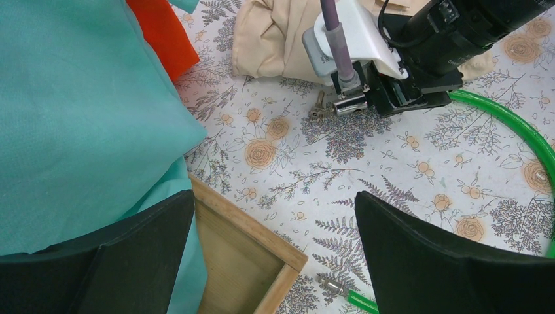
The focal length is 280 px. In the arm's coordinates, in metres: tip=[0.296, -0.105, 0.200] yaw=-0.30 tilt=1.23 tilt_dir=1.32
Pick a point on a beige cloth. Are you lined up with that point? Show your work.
Beige cloth: pixel (268, 53)
Where the gripper would land if lowered vertically: (297, 232)
Error right in the image ~ -0.030 m
Error up in the image ~ 0.217 m
Image right, in the arm's axes = (cos(yaw), sin(yaw)) = (cos(-0.30), sin(-0.30)) = (0.955, -0.296)
Image up, in the arm's axes = (-sin(yaw), cos(yaw)) = (0.296, 0.955)
Move = error right * image right + error up * image up = -0.030 * (0.955, -0.296) + 0.217 * (0.296, 0.955) = (0.036, 0.216) m
Target = tip + move = (0.296, -0.105) + (0.036, 0.216) = (0.332, 0.111) m
Distance to move = sqrt(0.036**2 + 0.216**2) = 0.219 m
Lined up (within 0.02 m)? 0.219 >= 0.02, so no
